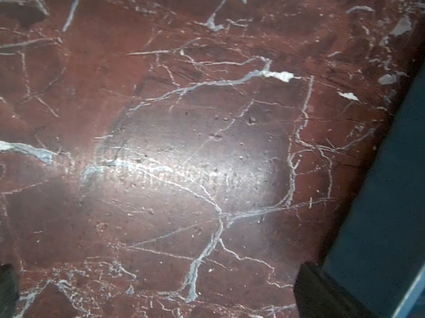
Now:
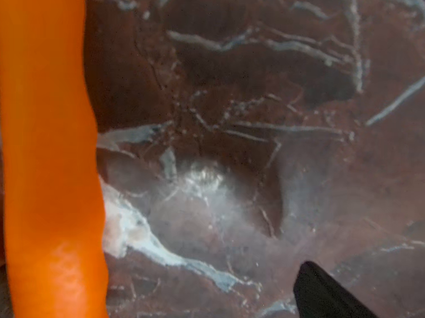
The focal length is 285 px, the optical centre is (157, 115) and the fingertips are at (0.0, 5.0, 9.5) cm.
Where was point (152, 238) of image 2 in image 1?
out of view
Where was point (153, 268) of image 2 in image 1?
out of view
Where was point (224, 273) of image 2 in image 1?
[41, 149]
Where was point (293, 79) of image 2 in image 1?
[8, 16]
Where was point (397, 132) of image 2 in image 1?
[83, 31]
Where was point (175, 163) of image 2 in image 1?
out of view
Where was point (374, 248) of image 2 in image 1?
[125, 110]
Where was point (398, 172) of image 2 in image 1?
[102, 55]
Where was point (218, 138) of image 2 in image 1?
out of view
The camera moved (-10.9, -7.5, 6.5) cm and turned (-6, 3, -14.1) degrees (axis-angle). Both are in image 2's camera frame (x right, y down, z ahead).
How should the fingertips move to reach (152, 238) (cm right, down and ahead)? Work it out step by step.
In image 1: out of view, so can't triangulate
Estimated depth ≈ 10.0 cm
Right of the camera ≈ -0.2 cm
Down from the camera ≈ 4.1 cm
Offset = (right, down, depth) - fingertips = (-0.2, 4.1, 10.0) - (0.0, 5.0, 9.5) = (-0.2, -0.9, 0.5) cm
Between the fingers? maybe
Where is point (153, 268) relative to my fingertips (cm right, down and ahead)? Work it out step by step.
In image 1: out of view, so can't triangulate
Estimated depth ≈ 10.7 cm
Right of the camera ≈ -0.1 cm
Down from the camera ≈ 5.4 cm
Offset = (right, down, depth) - fingertips = (-0.1, 5.4, 10.7) - (0.0, 5.0, 9.5) = (-0.1, 0.4, 1.2) cm
Between the fingers? maybe
